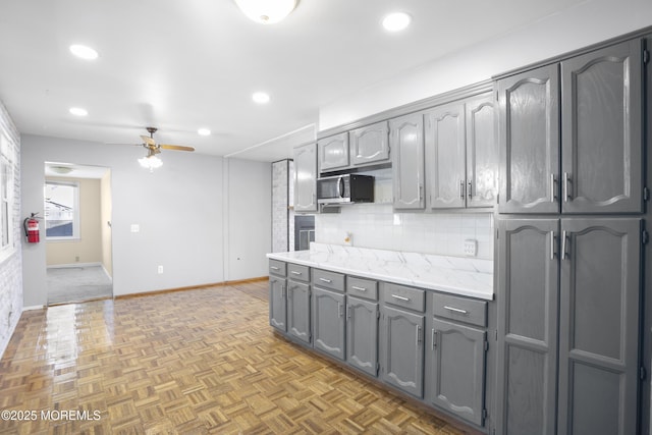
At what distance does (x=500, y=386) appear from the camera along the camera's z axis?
5.91ft

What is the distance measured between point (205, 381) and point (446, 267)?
2.18 metres

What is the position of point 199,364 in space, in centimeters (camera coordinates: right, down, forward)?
(-116, 134, 300)

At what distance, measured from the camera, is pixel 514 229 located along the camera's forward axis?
1.76 metres

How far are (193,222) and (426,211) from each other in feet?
15.9

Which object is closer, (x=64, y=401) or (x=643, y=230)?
(x=643, y=230)

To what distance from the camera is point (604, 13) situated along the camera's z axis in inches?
71.7

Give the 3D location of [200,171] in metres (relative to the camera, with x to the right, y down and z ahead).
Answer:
(-2.37, -0.86, 6.17)

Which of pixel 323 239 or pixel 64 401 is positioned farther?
pixel 323 239

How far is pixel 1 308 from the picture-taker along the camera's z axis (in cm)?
325

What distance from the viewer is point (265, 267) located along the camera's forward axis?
7.05 metres

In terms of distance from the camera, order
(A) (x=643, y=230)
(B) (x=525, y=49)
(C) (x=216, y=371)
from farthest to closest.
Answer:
(C) (x=216, y=371) > (B) (x=525, y=49) > (A) (x=643, y=230)

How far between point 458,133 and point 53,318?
537 centimetres

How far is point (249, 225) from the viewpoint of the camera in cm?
681

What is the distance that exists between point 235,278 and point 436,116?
537 centimetres

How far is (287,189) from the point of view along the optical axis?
6.69 meters

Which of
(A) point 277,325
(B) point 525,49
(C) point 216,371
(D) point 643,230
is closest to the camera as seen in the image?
(D) point 643,230

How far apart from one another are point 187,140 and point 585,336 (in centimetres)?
528

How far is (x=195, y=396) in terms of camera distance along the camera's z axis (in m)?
2.46

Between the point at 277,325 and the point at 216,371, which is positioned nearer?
the point at 216,371

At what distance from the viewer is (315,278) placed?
3049 mm

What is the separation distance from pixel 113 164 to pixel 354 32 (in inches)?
189

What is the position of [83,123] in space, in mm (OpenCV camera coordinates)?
(-3096, -1194, 4180)
